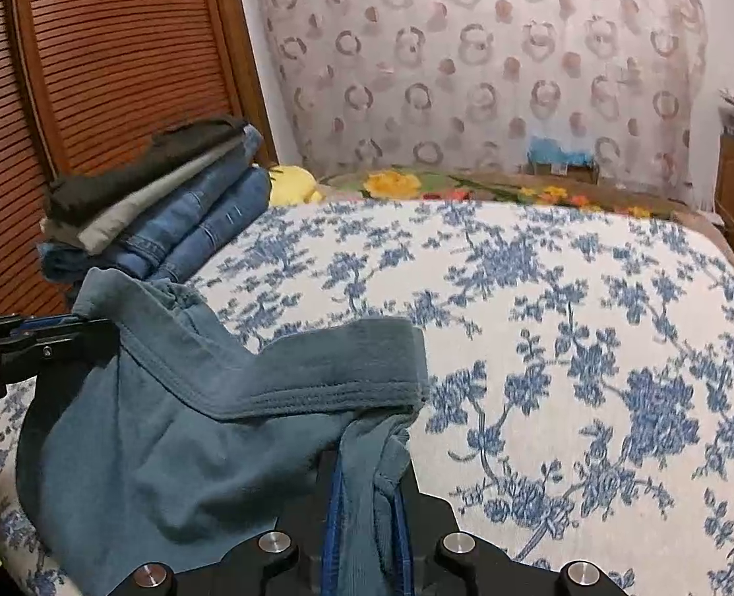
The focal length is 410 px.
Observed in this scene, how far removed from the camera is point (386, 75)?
1873 millimetres

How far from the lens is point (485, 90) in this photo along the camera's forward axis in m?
1.756

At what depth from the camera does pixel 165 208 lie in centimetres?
36.2

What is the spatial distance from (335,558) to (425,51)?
2.116m

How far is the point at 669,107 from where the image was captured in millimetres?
1381

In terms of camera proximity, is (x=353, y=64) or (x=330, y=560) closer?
(x=330, y=560)

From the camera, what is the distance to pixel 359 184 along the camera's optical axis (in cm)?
142.3

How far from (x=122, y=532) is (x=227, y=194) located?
0.392 m

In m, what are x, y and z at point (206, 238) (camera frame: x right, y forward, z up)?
(-0.164, 0.405, 0.066)

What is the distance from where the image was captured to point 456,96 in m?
1.819

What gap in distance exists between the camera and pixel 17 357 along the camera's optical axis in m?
0.154

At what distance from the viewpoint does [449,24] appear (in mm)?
1624

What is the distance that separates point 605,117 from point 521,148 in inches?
17.98

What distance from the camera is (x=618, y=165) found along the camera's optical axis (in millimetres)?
1646

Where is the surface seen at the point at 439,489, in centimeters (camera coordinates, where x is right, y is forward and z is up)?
(3.1, 15.8, -7.9)

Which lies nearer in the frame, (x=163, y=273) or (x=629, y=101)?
(x=163, y=273)

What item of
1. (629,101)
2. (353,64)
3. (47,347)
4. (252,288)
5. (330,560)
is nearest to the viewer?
(330,560)

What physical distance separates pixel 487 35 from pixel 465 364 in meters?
1.953

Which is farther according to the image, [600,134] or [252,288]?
[600,134]

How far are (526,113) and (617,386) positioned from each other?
192.2cm

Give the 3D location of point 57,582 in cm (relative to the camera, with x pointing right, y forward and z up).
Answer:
(-16.1, 12.7, -13.6)

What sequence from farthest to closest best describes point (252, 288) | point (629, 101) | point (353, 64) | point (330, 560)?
point (353, 64) → point (629, 101) → point (252, 288) → point (330, 560)

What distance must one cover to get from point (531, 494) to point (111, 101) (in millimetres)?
1107
